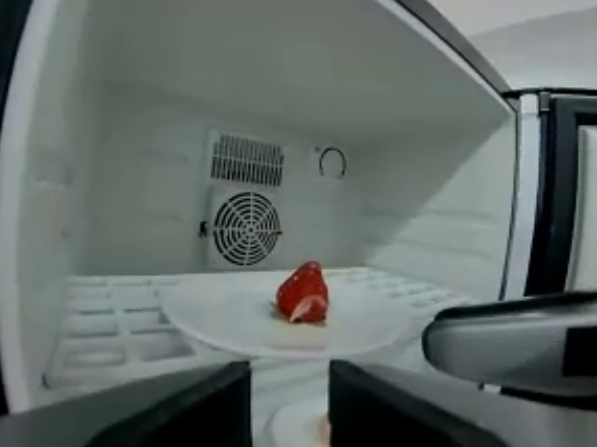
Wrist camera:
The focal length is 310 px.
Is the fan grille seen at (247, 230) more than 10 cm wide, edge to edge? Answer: No.
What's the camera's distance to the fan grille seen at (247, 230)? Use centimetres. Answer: Close to 33.1 cm.
